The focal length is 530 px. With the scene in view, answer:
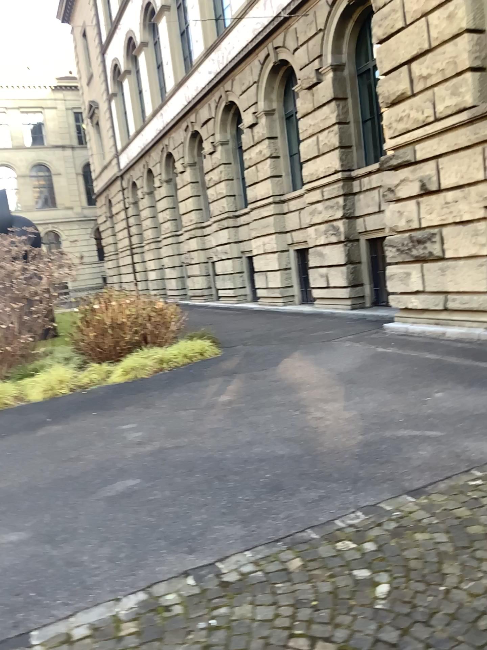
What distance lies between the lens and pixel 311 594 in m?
2.49

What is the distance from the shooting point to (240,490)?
3.75m

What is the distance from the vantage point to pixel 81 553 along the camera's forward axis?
3.10 meters

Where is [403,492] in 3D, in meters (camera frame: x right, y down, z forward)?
(1.02, 1.11, 3.39)

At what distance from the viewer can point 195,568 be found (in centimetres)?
282

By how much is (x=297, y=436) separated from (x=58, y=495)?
1.99m

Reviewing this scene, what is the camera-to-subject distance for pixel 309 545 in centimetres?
292

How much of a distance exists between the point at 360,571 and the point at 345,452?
1.58m

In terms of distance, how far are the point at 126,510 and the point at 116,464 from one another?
0.99 meters

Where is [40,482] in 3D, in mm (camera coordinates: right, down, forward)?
(-1674, 1364, 4430)

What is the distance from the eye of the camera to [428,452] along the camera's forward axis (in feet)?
13.0

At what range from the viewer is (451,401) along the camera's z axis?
4.99 m

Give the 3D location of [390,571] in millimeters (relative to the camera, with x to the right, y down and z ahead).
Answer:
(720, 1229, 2592)

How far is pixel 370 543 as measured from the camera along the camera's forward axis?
113 inches

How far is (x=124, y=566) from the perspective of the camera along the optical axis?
9.57 feet
